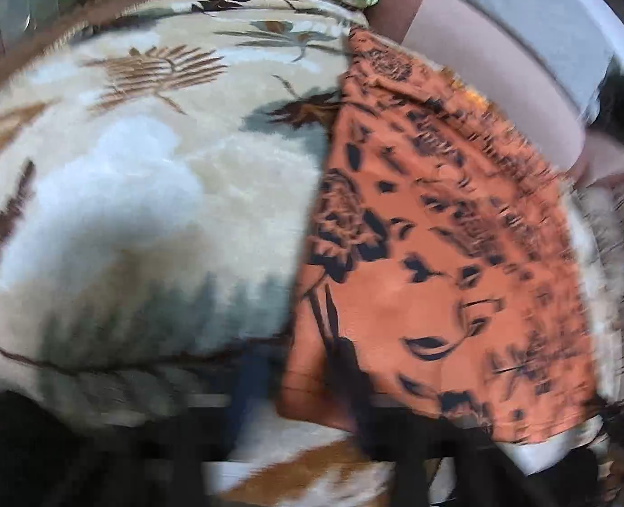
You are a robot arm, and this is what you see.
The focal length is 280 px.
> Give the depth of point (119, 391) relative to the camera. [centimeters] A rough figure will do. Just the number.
9
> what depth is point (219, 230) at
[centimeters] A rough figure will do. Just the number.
13
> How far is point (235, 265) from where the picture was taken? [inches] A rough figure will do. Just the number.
5
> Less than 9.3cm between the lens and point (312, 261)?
No
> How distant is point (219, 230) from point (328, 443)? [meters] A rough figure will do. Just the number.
0.12
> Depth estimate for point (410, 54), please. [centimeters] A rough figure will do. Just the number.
41
